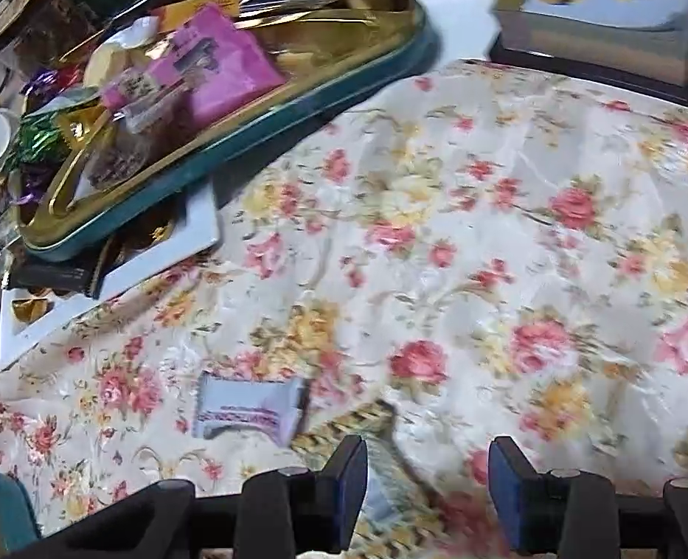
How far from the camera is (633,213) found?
9.49 inches

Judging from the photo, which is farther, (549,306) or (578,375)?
(549,306)

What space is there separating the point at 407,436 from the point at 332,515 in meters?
0.156

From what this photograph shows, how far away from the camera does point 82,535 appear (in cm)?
7.1

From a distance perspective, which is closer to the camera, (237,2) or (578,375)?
(578,375)

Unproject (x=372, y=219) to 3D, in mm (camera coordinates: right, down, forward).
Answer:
(15, -32, 297)

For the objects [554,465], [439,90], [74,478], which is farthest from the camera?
[74,478]

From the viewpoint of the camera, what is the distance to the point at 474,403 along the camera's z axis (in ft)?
0.786

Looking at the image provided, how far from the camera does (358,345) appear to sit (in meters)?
0.269

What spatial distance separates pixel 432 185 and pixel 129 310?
205 millimetres

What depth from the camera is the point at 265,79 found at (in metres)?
0.317

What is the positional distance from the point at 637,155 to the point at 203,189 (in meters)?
0.254

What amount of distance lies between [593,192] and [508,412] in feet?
0.387

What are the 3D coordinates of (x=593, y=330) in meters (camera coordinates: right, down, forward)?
(0.109, 0.022, 0.223)

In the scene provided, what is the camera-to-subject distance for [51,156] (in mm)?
341

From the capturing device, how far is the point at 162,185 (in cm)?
32.3

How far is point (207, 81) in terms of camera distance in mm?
319

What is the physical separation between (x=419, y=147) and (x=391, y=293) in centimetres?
8.6

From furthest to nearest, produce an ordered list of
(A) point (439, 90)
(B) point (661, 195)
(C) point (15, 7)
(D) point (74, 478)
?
(C) point (15, 7) → (D) point (74, 478) → (A) point (439, 90) → (B) point (661, 195)

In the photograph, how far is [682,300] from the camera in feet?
0.707

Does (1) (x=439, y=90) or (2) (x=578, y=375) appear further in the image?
(1) (x=439, y=90)

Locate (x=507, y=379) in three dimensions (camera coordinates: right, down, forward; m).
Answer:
(0.073, 0.045, 0.237)

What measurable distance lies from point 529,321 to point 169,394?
8.20 inches
